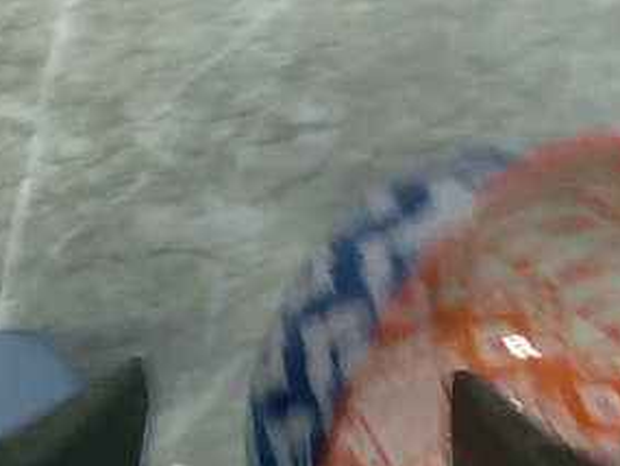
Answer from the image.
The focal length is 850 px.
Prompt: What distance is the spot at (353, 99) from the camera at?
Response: 32.9 cm.

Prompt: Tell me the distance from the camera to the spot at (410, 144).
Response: I'd say 34.1 cm.

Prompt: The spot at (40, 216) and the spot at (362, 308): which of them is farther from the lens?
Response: The spot at (40, 216).

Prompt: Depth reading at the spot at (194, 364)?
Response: Around 32.8 cm.

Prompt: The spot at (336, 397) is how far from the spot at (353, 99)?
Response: Best guess: 20.7 cm.

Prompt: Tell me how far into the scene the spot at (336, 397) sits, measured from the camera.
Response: Close to 13.8 cm.

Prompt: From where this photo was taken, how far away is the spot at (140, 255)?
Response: It's roughly 31.2 cm from the lens.

